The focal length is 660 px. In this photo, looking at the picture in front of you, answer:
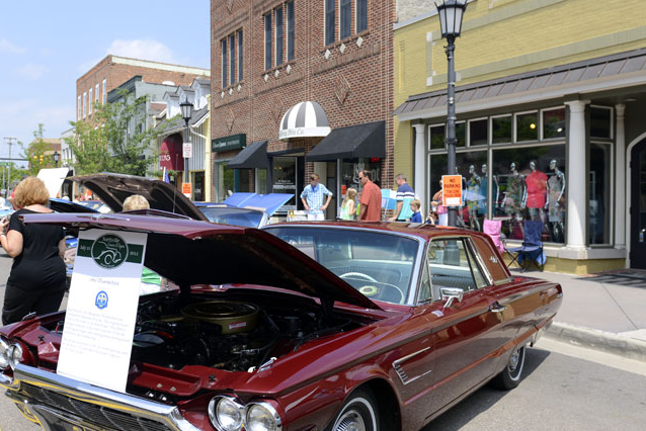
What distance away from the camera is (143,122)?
113 feet

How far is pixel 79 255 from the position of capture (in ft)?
10.7

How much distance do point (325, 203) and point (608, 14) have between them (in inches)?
269

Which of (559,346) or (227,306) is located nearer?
(227,306)

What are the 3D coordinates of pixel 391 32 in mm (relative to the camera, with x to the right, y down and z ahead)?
(1688, -4570, 16539)

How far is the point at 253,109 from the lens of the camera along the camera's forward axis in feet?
76.6

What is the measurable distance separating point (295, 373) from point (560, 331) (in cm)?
576

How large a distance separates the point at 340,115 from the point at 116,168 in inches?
654

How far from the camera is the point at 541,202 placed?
12921 millimetres

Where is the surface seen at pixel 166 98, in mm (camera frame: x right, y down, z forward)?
(-9095, -6801, 37405)

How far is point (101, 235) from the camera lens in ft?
10.3

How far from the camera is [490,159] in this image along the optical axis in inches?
563

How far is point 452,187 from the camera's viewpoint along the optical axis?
10896 millimetres

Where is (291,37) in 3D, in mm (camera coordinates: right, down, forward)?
(-1044, -5759, 21151)

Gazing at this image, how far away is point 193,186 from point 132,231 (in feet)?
93.2

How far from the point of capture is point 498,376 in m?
5.43

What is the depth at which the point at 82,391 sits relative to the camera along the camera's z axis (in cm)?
289

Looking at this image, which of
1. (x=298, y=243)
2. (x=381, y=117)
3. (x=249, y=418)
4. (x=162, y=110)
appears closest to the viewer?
(x=249, y=418)

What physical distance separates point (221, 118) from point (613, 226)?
16806 mm

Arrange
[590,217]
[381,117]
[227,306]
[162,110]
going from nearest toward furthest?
[227,306], [590,217], [381,117], [162,110]

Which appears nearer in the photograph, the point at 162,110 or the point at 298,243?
the point at 298,243

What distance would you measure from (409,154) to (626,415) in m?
11.3

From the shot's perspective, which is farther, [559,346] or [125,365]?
[559,346]
